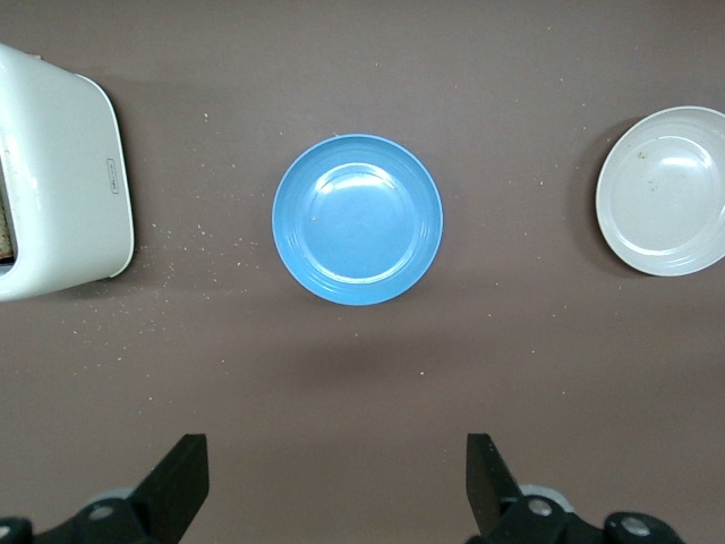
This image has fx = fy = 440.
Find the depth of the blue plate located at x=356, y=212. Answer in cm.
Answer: 52.8
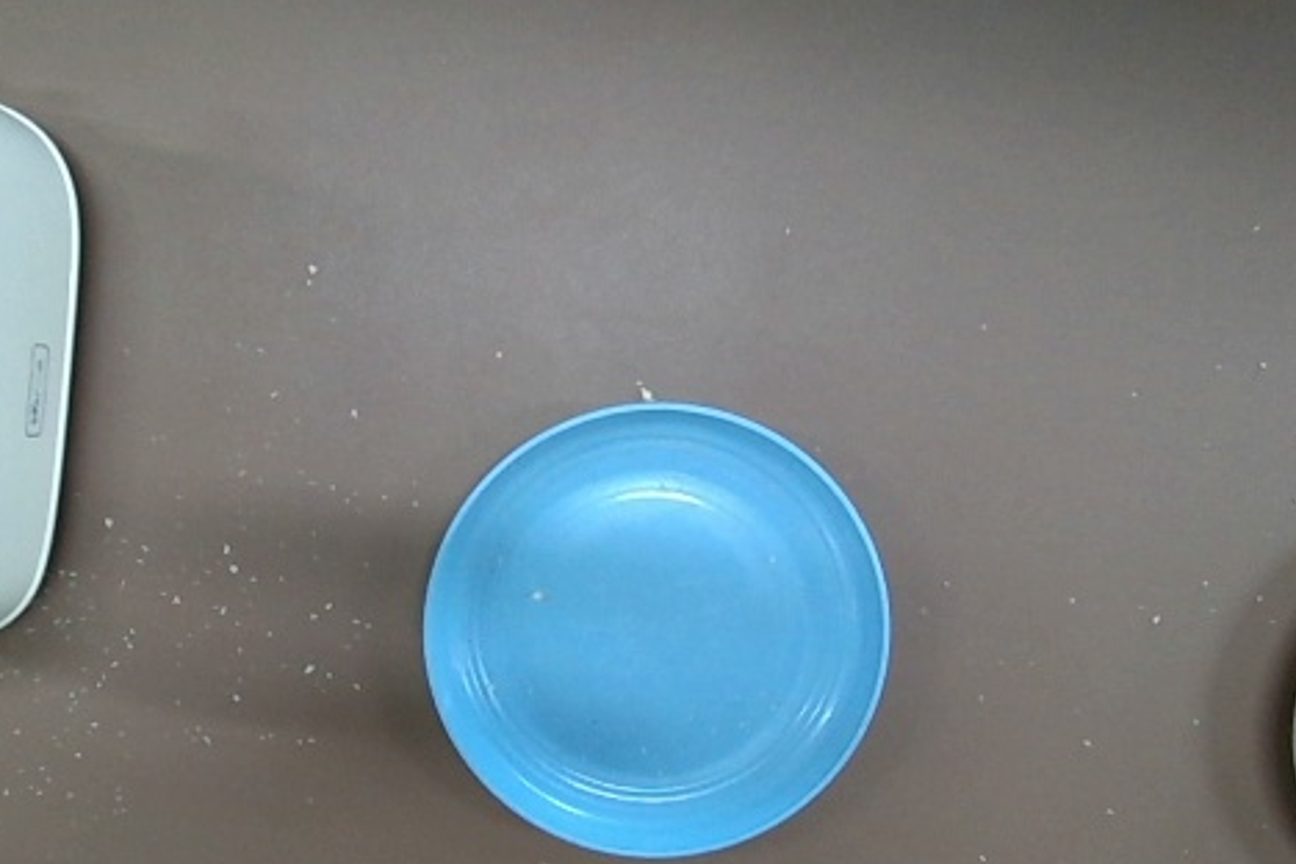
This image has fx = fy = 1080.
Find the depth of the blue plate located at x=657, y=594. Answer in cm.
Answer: 47.6
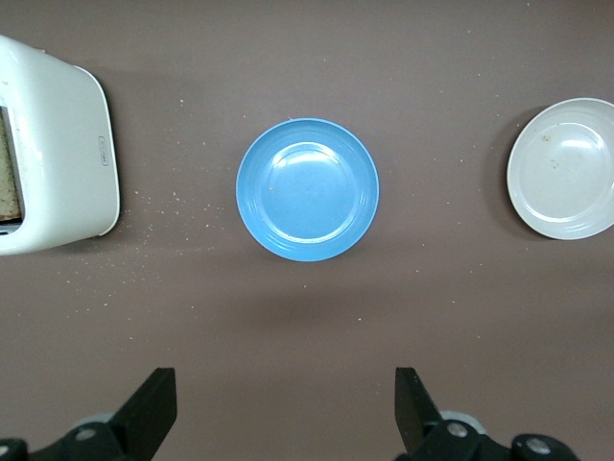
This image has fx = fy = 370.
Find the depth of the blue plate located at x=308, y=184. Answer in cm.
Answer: 53.4
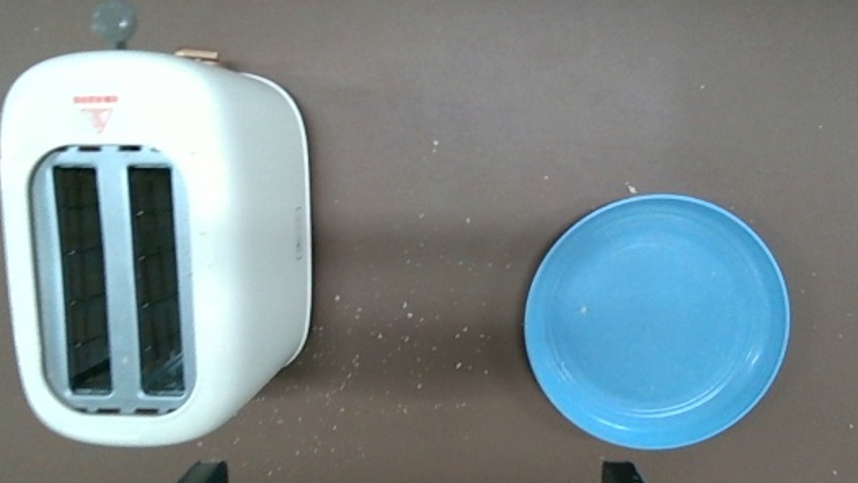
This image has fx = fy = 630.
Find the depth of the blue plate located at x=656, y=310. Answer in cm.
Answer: 49.5
